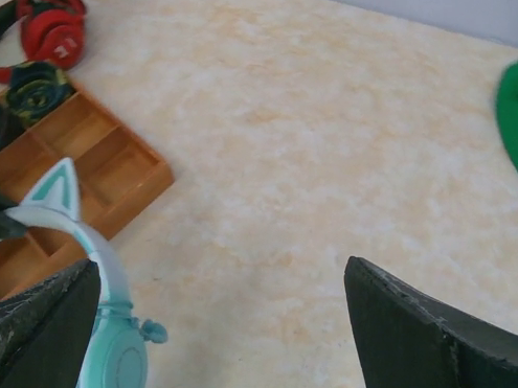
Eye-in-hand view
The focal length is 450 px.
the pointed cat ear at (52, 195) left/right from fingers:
Left 13 centimetres.
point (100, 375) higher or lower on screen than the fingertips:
Lower.
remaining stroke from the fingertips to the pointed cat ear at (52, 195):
14 centimetres.
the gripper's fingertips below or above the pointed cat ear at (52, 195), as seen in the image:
Below.
